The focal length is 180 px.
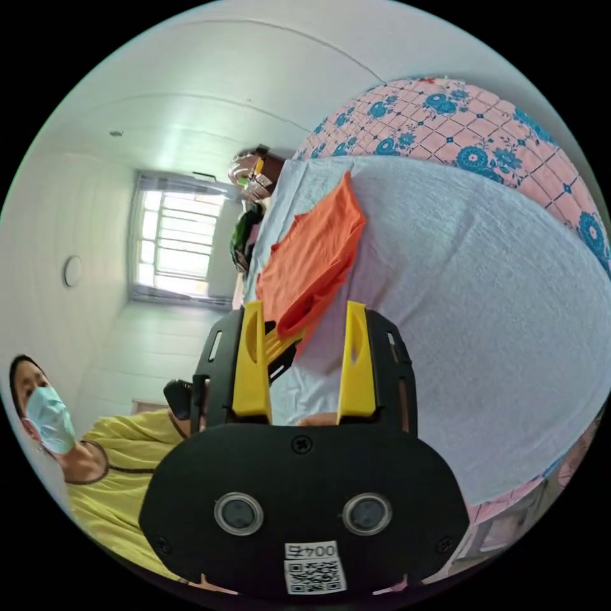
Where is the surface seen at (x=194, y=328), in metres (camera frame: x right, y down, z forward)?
(-1.824, 0.307, 2.607)

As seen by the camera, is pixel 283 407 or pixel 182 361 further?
pixel 182 361

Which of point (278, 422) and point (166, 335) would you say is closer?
point (278, 422)

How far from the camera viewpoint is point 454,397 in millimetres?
124

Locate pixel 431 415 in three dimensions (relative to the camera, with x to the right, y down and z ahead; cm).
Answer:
(13.4, 11.2, 14.0)

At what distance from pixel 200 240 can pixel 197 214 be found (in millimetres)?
436

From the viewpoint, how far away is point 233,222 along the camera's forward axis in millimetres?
2547

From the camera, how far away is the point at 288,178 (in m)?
0.569

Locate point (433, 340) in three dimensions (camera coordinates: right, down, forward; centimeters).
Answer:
(13.4, 3.1, 15.5)

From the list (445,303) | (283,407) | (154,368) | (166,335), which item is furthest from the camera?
(166,335)

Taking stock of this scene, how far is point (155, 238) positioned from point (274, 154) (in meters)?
2.604

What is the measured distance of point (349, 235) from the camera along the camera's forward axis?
25.9cm

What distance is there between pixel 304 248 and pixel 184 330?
2888 mm

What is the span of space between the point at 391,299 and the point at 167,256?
339.9 cm

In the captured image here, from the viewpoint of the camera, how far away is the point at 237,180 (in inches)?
63.33

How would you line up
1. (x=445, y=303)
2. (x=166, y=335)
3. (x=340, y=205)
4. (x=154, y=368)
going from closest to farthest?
(x=445, y=303), (x=340, y=205), (x=154, y=368), (x=166, y=335)

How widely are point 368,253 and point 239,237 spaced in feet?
4.738

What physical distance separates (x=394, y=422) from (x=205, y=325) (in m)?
3.209

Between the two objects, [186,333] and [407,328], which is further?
[186,333]

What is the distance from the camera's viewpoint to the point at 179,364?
205.6 centimetres

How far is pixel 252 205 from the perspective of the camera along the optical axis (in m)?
1.685

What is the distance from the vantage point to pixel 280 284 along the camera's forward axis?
1.676 feet

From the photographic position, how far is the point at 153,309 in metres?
2.466
